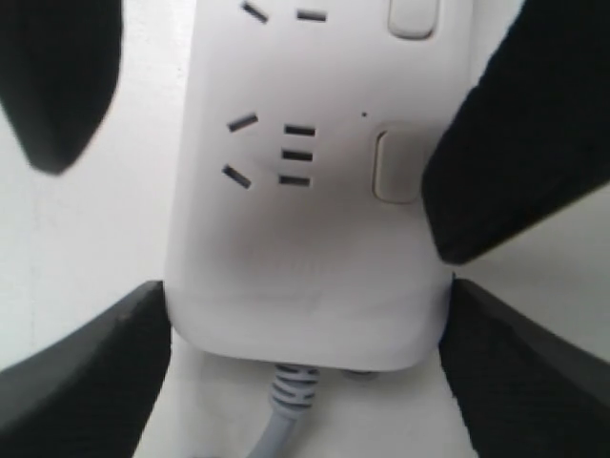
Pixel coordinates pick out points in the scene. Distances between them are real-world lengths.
The distance from the spot at pixel (313,215) to the spot at pixel (294,84) is three centimetres.
A string stretched from the spot at pixel (287,175) to the spot at pixel (92,383) would measure six centimetres.
The estimated depth of the spot at pixel (313,215) from the camera is eleven centimetres.
As for the spot at pixel (284,112) and the spot at pixel (92,383), the farther away is the spot at pixel (284,112).
In the real scene, the spot at pixel (284,112) and the spot at pixel (291,32) are separated by two centimetres, point to point.
By my estimate, the spot at pixel (323,237) is eleven centimetres from the camera.
